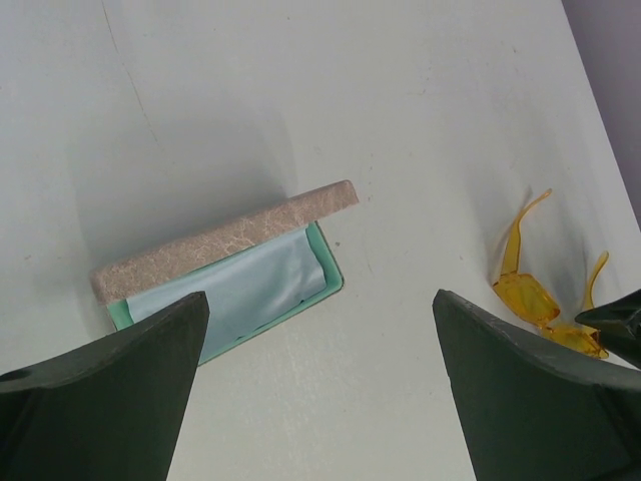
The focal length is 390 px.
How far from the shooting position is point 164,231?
10.70 inches

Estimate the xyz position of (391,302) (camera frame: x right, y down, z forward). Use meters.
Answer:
(0.059, 0.052, 0.347)

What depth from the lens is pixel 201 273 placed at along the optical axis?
0.276 metres

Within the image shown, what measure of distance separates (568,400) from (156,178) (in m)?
0.274

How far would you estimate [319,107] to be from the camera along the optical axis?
0.356m

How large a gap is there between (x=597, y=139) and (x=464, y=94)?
0.274 meters

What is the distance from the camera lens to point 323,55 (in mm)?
371

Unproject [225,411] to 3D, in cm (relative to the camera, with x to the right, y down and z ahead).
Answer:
(-6.7, 11.5, 26.6)

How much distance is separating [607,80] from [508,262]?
45.2cm

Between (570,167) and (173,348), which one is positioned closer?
(173,348)

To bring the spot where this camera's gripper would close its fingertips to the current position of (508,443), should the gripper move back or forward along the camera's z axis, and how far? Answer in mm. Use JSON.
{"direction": "back", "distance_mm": 59}

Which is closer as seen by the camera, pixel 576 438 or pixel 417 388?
pixel 576 438

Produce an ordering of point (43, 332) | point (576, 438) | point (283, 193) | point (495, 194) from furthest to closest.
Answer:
1. point (495, 194)
2. point (283, 193)
3. point (43, 332)
4. point (576, 438)

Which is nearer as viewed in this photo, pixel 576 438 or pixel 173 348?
pixel 576 438

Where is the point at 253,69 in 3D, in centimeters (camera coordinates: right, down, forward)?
(-6.0, -14.9, 33.3)

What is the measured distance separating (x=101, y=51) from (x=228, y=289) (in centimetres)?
19.4

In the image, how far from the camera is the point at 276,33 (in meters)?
0.352

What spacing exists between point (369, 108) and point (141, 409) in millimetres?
348

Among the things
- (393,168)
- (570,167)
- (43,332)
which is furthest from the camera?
(570,167)

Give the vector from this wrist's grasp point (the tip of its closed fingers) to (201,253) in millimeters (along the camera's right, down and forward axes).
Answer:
(-61, -13, 51)

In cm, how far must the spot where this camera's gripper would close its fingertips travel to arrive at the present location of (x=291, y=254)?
16.4

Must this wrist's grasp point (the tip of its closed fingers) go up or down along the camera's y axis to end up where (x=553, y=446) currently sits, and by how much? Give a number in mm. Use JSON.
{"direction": "down", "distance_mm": 20}

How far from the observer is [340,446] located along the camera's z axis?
29.8cm

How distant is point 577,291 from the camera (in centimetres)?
47.7

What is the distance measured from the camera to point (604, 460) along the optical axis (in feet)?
0.205

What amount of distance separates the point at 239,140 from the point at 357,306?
166 mm

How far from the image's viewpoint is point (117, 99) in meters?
0.277
